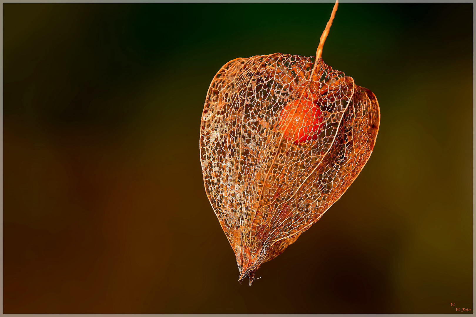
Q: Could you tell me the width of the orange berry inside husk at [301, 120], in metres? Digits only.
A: 0.01
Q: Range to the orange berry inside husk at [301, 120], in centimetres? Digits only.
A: 9
